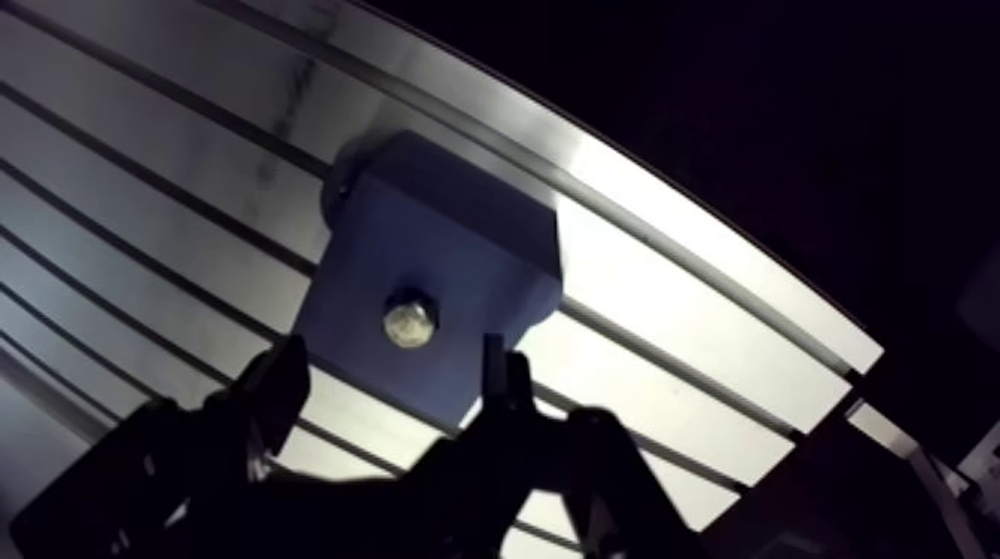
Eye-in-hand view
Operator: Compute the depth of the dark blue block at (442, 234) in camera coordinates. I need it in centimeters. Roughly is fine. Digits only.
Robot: 18
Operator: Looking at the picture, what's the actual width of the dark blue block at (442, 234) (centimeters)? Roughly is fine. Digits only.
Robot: 7
